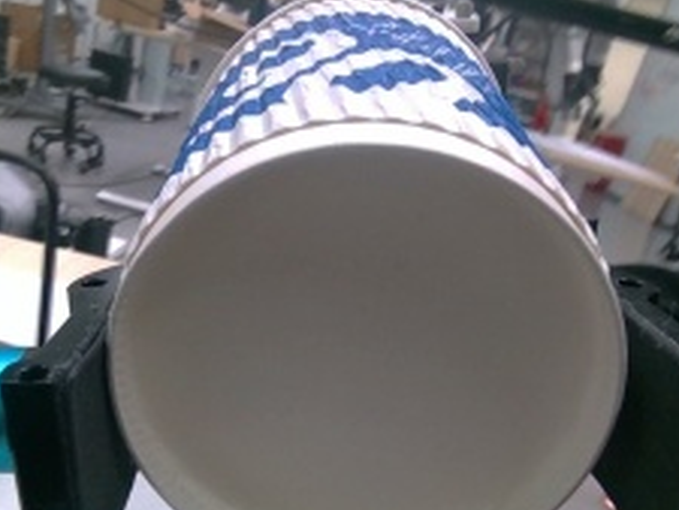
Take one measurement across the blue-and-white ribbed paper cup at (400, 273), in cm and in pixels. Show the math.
Physical size ≈ 5.9 cm
Endpoints: (130, 443), (552, 178)
Size in the image = √((552 − 130)² + (443 − 178)²) = 498 px
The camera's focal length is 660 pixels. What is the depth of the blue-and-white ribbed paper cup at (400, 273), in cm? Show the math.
Depth = focal length × physical size / size in the image = 660 × 5.9 / 498 = 7.8 cm
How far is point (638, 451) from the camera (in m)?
0.084
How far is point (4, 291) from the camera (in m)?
0.482
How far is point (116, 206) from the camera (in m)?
2.817
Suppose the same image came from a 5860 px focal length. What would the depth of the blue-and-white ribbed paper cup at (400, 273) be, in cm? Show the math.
Depth = focal length × physical size / size in the image = 5860 × 5.9 / 498 = 69.4 cm
